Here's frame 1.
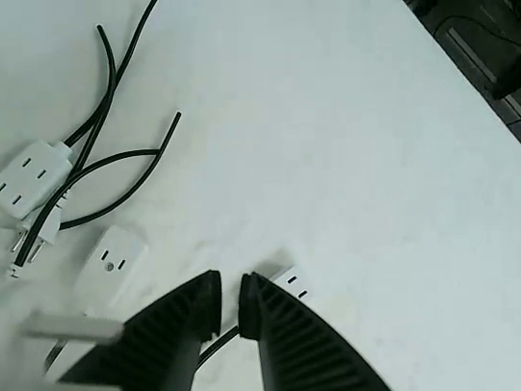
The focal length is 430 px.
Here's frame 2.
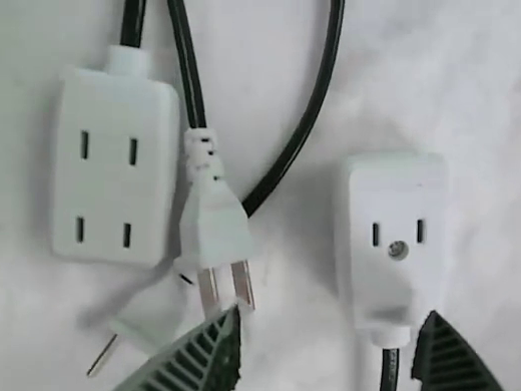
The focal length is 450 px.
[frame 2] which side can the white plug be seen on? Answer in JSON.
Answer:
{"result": "right"}
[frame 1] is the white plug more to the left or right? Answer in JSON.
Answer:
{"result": "left"}
